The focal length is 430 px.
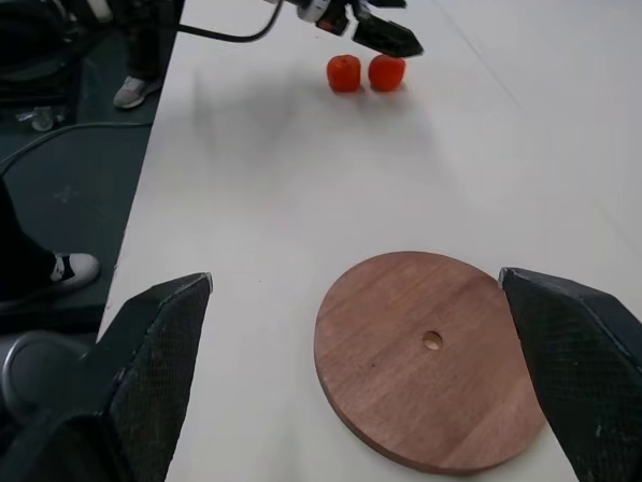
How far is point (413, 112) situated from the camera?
1.415 ft

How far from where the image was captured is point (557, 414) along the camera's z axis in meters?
0.08

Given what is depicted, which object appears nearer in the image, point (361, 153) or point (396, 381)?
point (396, 381)

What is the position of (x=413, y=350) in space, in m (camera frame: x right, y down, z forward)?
(0.053, 0.063, 0.244)

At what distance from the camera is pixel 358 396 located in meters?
0.22

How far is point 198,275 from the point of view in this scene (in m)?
0.10

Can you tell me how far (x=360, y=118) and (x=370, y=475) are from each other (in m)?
0.32

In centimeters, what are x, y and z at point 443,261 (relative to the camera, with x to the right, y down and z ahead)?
(8.3, 1.4, 28.9)

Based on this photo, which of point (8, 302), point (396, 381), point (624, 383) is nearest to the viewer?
point (624, 383)

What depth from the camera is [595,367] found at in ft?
0.23

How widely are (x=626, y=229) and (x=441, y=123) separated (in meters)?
0.18

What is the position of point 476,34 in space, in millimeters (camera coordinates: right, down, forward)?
(207, -273, 563)

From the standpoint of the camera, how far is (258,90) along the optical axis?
444 mm

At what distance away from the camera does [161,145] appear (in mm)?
375

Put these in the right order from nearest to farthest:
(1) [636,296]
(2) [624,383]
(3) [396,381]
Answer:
1. (2) [624,383]
2. (3) [396,381]
3. (1) [636,296]

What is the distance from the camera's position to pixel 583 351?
7.2 centimetres

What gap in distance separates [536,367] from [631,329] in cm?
2.3

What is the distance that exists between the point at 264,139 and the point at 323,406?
24.8cm

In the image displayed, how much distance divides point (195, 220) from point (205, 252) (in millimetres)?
35

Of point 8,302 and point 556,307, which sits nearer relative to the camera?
point 556,307

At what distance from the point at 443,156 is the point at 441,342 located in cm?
19.7

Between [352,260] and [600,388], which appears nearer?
[600,388]

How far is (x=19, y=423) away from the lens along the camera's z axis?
325 mm
